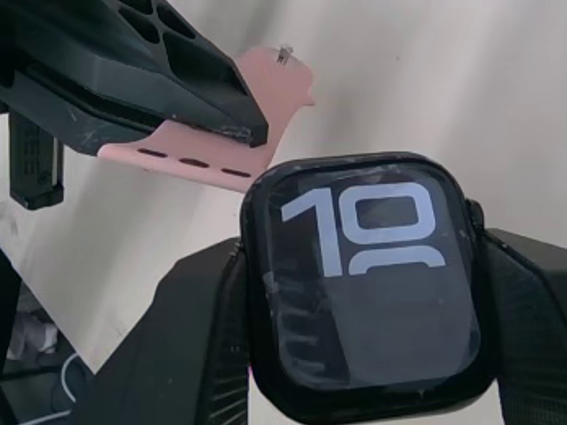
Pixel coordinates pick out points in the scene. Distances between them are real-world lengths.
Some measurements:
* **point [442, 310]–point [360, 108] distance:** 12.6cm.
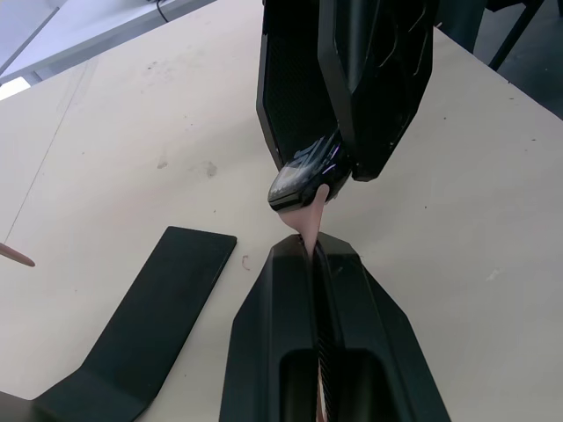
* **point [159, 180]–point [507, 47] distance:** 75.4cm.
